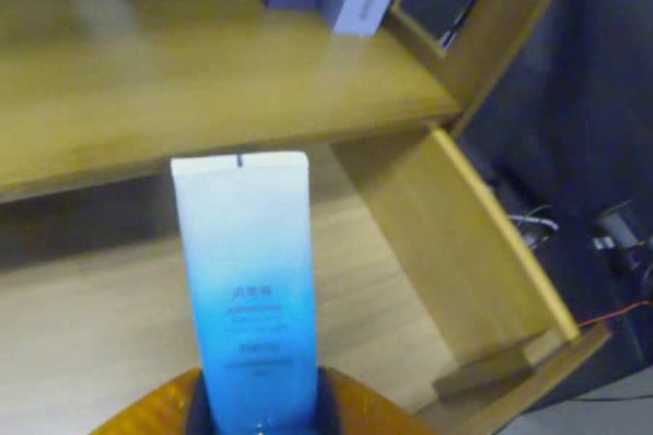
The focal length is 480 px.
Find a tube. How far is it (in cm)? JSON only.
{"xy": [239, 188], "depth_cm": 12.5}
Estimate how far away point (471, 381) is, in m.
0.255
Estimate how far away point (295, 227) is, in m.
0.128
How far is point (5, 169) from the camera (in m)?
0.184
